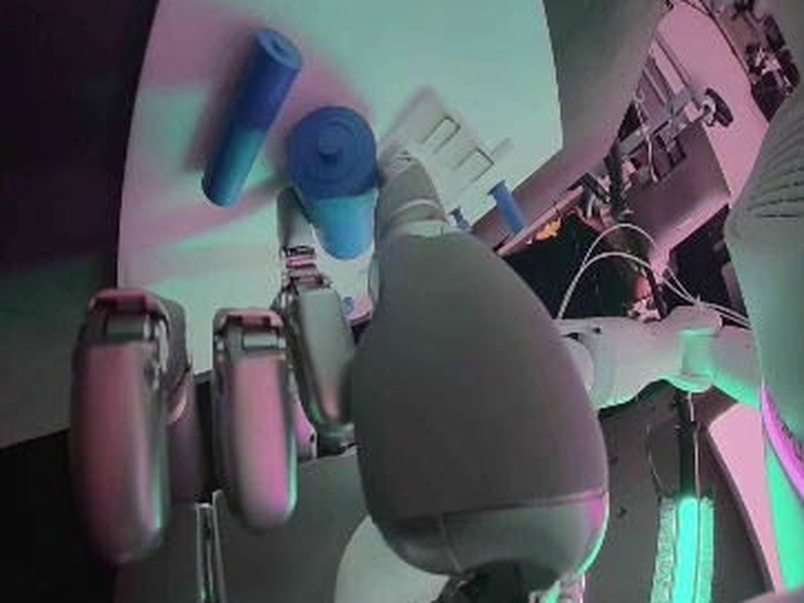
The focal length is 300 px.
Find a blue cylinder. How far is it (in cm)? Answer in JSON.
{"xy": [273, 63], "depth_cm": 6.5}
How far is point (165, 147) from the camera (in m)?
0.08
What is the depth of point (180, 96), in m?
0.07
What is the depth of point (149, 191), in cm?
9.0
